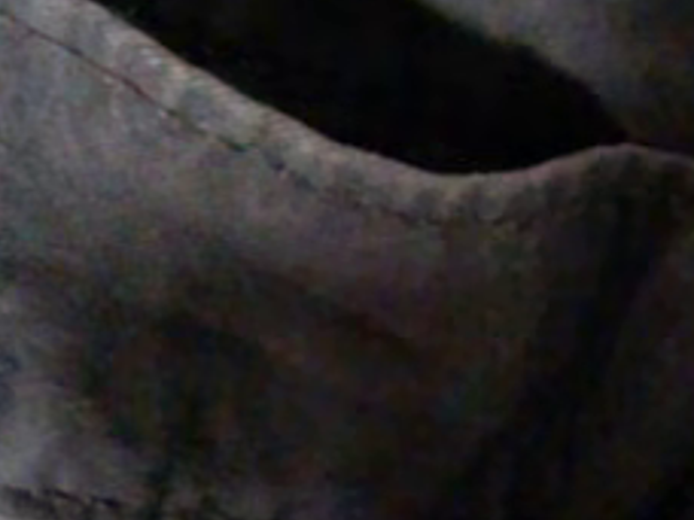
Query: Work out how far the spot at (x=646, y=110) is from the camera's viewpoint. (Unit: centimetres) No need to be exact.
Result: around 8 centimetres
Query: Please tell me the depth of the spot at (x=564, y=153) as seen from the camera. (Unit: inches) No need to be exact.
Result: around 3 inches
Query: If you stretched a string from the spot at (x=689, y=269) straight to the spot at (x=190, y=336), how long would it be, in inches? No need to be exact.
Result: around 2 inches
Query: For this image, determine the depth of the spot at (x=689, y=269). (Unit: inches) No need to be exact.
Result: around 3 inches
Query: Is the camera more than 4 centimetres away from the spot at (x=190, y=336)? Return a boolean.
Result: true
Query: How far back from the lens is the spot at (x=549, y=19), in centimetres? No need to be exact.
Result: around 8 centimetres
